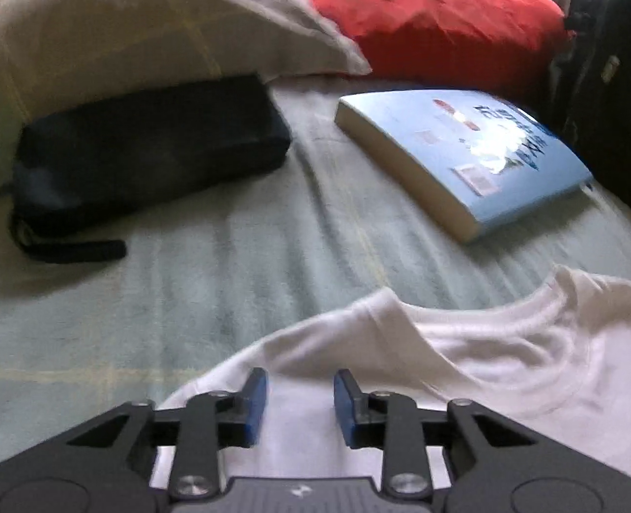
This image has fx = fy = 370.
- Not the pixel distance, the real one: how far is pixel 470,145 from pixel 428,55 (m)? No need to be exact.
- The distance is about 0.21 m.
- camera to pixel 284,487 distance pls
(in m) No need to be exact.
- Maybe 0.06 m.
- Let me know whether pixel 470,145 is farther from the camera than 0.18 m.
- Yes.
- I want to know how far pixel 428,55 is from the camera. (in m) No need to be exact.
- Close to 0.43 m.
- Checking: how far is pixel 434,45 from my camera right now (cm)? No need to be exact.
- Maybe 42 cm.
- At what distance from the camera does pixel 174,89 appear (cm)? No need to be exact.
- Around 26 cm.
